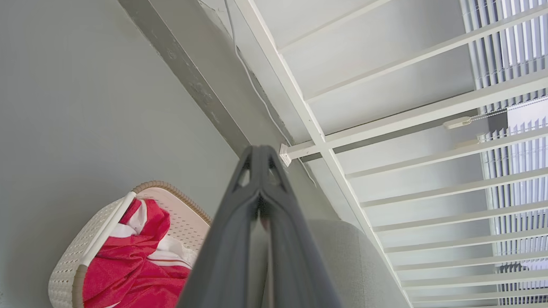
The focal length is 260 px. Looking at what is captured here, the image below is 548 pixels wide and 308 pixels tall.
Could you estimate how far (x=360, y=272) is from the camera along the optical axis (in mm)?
696

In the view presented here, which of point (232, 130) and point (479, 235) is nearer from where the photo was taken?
point (232, 130)

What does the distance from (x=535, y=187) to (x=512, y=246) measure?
35.2 cm

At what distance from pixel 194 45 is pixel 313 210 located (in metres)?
0.85

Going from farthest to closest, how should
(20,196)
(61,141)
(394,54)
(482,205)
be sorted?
(482,205) → (394,54) → (61,141) → (20,196)

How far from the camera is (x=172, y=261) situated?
511mm

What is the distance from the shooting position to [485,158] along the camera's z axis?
3.240 ft

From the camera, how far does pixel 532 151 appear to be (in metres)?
0.93

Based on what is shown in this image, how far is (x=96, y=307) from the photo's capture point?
0.36m

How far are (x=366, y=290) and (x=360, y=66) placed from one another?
757mm

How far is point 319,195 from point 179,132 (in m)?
0.88

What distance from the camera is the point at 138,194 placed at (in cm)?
41.0

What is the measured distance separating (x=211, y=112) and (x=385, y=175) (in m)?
0.79

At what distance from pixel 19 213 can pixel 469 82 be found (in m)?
1.30

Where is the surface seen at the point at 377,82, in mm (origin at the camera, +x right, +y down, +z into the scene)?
(398, -276, 1025)

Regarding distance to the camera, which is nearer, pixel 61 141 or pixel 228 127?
pixel 61 141

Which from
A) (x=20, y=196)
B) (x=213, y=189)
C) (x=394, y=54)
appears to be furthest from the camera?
(x=394, y=54)

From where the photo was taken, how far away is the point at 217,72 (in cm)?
79.6

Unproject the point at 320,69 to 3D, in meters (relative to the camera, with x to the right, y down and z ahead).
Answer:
(0.183, -0.338, 1.033)

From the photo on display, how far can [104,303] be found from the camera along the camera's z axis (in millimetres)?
367

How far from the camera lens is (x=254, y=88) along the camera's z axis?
1.03 meters

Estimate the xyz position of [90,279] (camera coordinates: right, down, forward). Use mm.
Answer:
(-267, 184, 356)

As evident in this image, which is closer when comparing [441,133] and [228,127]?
[228,127]
